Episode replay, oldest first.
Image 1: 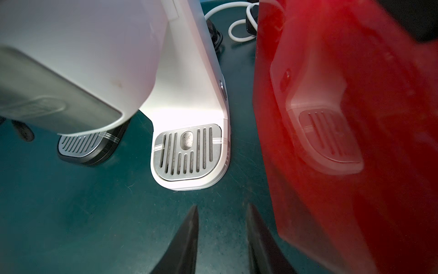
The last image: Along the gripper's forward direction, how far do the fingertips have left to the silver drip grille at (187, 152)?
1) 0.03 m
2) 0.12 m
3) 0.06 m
2)
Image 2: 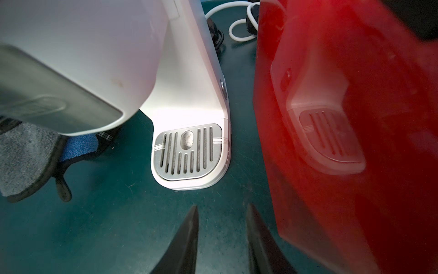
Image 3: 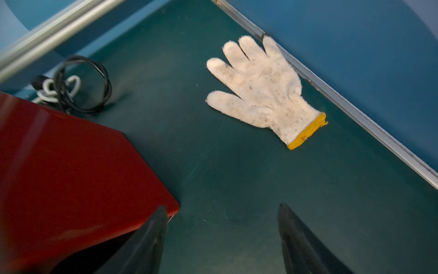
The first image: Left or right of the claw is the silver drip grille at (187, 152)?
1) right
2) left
2)
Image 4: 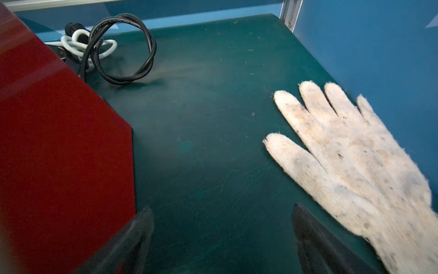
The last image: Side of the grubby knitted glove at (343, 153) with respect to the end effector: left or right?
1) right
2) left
1)
